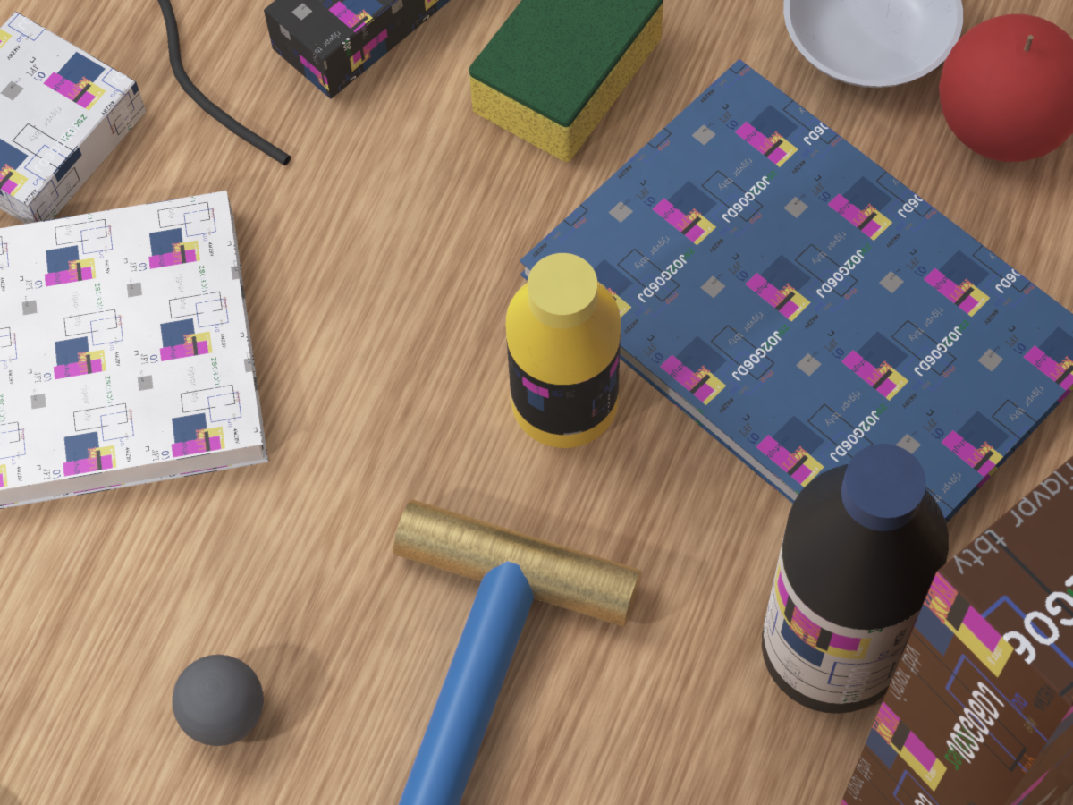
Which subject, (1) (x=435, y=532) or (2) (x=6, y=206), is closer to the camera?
(1) (x=435, y=532)

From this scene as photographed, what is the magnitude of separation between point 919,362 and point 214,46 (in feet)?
1.30

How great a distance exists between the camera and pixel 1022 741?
69.9 cm

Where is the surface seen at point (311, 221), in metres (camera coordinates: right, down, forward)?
(-0.112, -0.090, 1.073)

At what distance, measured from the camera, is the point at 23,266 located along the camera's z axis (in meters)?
1.04

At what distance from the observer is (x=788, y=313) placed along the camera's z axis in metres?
1.03

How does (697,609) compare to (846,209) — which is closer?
(697,609)

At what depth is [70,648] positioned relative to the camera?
3.218ft

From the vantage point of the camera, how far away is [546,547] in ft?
3.18

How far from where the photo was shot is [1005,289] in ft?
3.39

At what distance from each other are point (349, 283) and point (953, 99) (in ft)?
1.01

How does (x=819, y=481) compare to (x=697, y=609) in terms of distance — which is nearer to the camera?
(x=819, y=481)

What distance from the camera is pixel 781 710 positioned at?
3.155ft

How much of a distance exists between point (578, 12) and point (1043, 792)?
17.79 inches

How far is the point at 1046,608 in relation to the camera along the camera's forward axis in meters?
0.66

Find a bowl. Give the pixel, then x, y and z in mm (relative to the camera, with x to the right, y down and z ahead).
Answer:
(874,38), at (173, -187, 1108)

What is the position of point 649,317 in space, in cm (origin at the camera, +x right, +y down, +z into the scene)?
(5.4, -4.0, 103.0)

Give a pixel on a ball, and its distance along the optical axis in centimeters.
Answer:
(217, 699), 92.9 centimeters

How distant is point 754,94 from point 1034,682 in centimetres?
48.8
